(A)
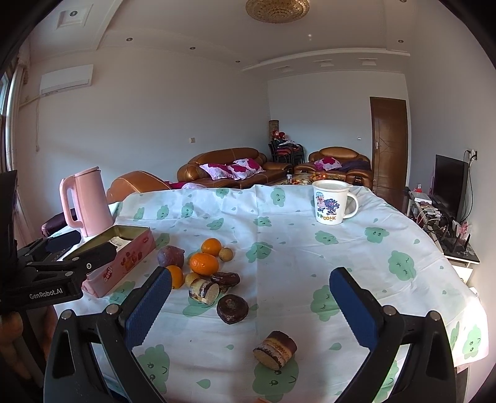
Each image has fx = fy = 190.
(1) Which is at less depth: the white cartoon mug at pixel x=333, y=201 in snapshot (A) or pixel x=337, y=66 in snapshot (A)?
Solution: The white cartoon mug at pixel x=333, y=201 in snapshot (A)
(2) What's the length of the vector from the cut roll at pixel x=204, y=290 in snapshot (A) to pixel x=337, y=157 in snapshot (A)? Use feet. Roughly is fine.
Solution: Approx. 13 ft
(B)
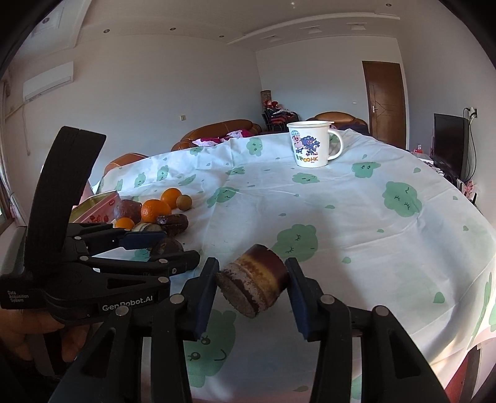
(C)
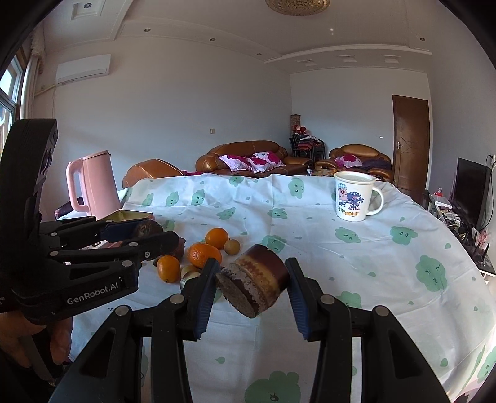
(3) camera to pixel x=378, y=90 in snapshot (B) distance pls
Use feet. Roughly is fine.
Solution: Approx. 9 ft
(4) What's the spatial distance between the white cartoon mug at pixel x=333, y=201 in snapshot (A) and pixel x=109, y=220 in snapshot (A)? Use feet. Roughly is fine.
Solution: Approx. 2 ft
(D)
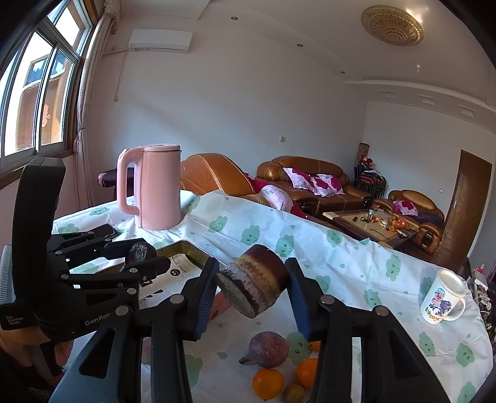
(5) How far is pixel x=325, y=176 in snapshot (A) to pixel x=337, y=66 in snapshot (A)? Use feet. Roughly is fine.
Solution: Approx. 10 ft
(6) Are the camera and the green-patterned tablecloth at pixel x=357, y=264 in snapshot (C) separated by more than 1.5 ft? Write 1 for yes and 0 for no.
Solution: 0
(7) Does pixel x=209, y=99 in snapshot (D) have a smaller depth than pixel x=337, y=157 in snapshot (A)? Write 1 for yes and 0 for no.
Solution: 1
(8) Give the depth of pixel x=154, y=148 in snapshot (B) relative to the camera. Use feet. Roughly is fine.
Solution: Approx. 8 ft
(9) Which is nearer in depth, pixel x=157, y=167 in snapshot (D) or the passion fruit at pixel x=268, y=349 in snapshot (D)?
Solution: The passion fruit at pixel x=268, y=349 in snapshot (D)
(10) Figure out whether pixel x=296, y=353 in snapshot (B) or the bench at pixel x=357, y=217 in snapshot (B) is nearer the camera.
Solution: Pixel x=296, y=353 in snapshot (B)
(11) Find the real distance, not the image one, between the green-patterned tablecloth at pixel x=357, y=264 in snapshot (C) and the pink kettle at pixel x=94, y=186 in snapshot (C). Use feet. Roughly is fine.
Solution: Approx. 2 ft
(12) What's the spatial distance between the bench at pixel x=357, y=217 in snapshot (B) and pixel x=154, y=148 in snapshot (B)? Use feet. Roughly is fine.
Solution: Approx. 10 ft
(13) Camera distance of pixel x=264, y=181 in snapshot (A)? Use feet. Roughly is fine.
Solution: Approx. 10 ft
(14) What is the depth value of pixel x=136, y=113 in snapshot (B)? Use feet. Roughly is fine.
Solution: Approx. 7 ft
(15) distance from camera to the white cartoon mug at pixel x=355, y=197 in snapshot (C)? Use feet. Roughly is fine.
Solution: Approx. 1 ft
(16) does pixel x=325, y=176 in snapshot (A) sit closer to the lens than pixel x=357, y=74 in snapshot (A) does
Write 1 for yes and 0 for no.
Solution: 1
